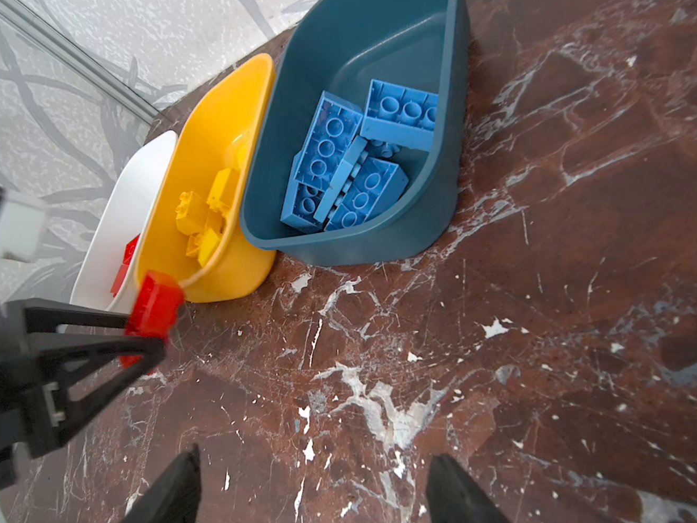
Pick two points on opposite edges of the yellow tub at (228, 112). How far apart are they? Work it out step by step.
Physical size: about 22.1 cm
Edge pixels: (189, 300), (273, 64)
Size in pixels = sqrt((273 - 189)^2 + (300 - 64)^2) = 251 px
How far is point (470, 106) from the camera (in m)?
0.265
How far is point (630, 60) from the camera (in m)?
0.207
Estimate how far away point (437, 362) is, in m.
0.213
